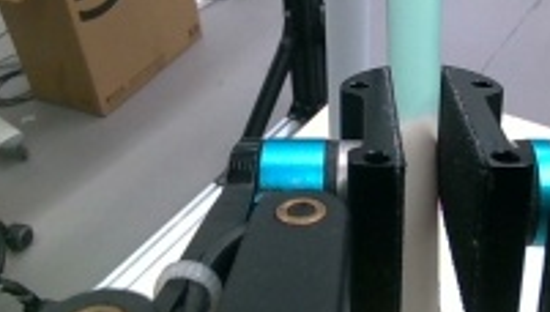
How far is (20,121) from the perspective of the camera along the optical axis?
186.1 centimetres

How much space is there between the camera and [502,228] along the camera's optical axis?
7.5 centimetres

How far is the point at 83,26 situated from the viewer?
167.5 centimetres

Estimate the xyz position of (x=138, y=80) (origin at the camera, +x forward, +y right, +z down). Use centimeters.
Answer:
(192.8, -42.3, -24.1)

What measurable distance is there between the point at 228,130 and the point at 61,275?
22.67 inches

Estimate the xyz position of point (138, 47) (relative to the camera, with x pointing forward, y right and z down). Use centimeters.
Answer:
(188.6, -41.7, -33.8)

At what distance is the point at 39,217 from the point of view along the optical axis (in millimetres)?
1545

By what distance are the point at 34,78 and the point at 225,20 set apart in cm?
69.4

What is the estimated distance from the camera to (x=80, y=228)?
59.17 inches

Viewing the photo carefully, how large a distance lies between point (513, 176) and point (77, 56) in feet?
5.812

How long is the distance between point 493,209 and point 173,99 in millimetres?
1842

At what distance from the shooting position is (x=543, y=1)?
2.137 metres

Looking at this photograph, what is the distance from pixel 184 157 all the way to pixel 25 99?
0.627m

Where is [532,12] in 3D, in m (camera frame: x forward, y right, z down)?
(2.084, 0.963, -0.535)

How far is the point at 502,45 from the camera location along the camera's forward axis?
1930 mm

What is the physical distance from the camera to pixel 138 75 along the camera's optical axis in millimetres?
1920

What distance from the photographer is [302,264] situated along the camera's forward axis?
62mm

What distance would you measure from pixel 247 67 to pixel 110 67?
42.8 cm

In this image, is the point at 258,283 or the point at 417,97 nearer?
the point at 258,283
